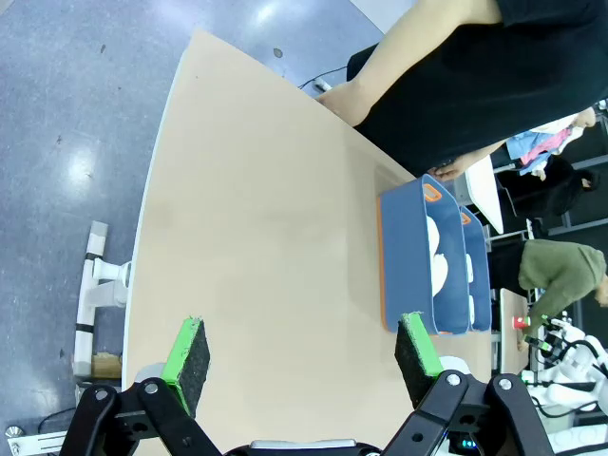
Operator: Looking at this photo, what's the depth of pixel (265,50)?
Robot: It's 1718 millimeters away.
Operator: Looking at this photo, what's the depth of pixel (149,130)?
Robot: It's 1163 millimeters away.
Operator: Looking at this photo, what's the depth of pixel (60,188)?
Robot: It's 894 millimeters away.
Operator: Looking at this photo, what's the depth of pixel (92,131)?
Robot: It's 997 millimeters away.
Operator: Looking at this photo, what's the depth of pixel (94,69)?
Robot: It's 1015 millimeters away.
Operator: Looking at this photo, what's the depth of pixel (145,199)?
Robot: It's 298 millimeters away.
